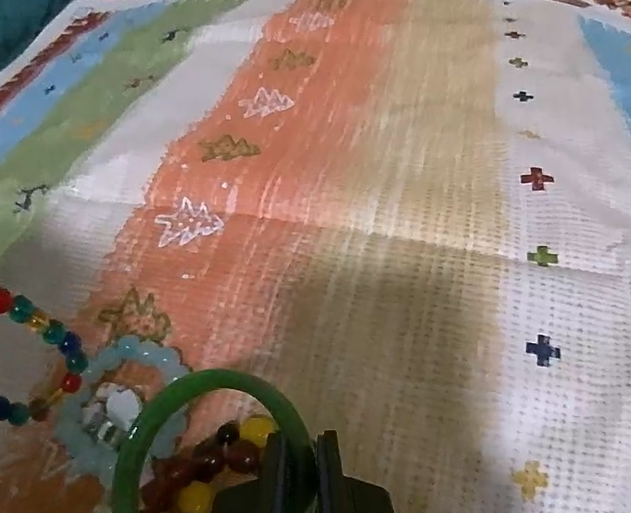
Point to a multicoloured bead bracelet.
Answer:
[34, 358]

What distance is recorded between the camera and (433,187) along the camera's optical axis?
261 mm

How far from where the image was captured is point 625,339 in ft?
0.603

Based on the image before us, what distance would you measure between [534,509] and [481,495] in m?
0.022

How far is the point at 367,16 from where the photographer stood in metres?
0.431

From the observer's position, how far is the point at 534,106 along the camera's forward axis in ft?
1.030

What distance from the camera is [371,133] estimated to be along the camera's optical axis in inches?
11.84

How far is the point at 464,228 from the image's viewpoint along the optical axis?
238 millimetres

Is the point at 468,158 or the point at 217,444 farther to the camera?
the point at 468,158

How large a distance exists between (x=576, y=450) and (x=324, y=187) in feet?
0.617

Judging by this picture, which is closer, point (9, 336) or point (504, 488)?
point (504, 488)

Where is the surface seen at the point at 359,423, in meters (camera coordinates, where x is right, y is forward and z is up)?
(0.018, 0.176, -0.065)

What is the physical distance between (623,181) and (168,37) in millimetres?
448

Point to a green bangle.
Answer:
(144, 438)

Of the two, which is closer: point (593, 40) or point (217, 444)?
point (217, 444)

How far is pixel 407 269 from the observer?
224 mm

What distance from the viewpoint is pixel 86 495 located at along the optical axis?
16.1cm

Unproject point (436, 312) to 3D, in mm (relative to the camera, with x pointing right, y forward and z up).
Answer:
(54, 206, -24)

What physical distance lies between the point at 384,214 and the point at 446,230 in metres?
0.034
